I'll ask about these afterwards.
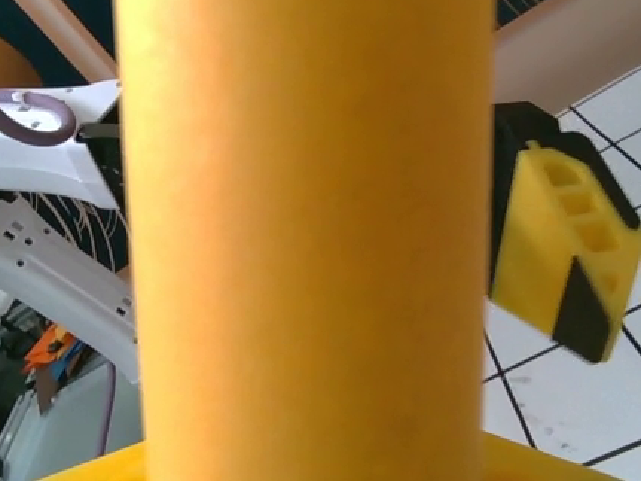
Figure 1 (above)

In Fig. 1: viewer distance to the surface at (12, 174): 34.2 cm.
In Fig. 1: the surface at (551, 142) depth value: 18.3 cm.
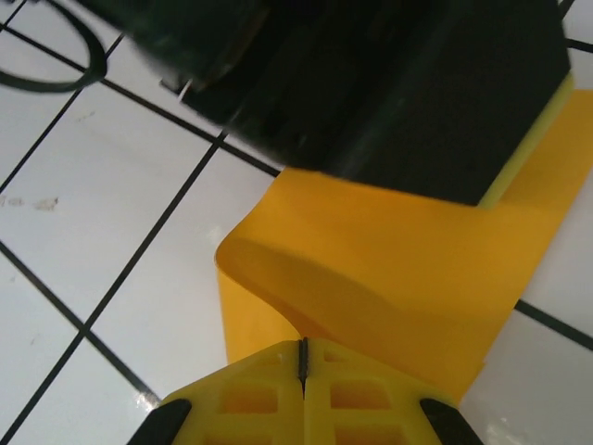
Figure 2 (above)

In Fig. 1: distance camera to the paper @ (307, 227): 4.4 cm.
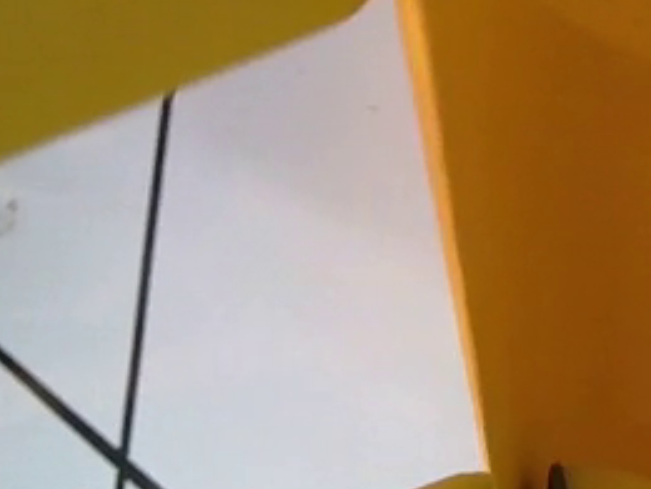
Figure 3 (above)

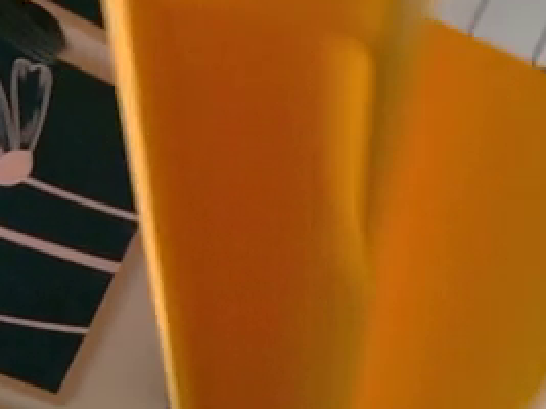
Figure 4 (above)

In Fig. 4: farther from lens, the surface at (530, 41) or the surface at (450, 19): The surface at (450, 19).
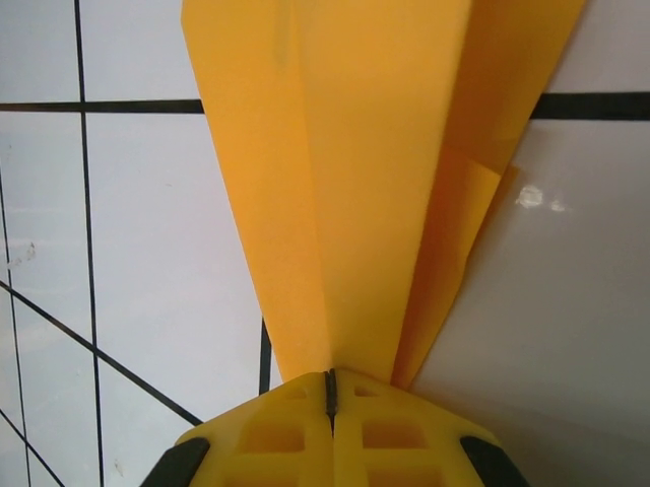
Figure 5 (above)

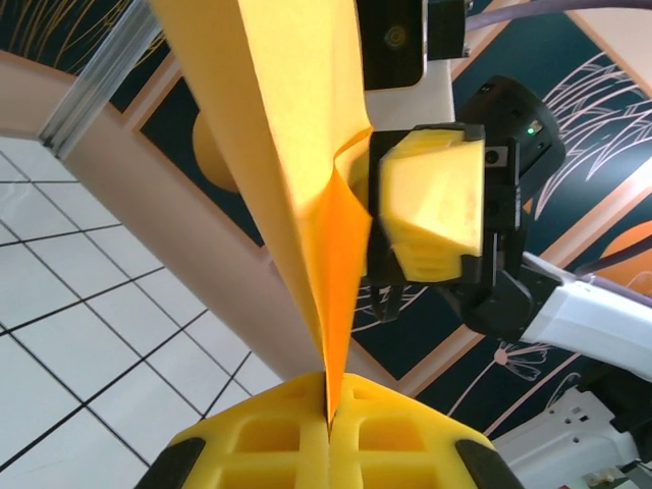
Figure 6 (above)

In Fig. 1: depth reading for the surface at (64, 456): 75.5 cm.
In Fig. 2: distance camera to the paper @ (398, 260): 13.1 cm.
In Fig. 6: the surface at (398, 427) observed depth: 7.0 cm.
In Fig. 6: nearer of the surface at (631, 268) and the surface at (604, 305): The surface at (604, 305).
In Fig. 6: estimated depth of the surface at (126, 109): 72.8 cm.
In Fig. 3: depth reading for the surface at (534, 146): 10.4 cm.
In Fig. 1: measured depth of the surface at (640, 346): 44.4 cm.
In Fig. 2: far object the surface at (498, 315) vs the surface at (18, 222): The surface at (18, 222).
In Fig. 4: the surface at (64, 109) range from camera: 77.3 cm.
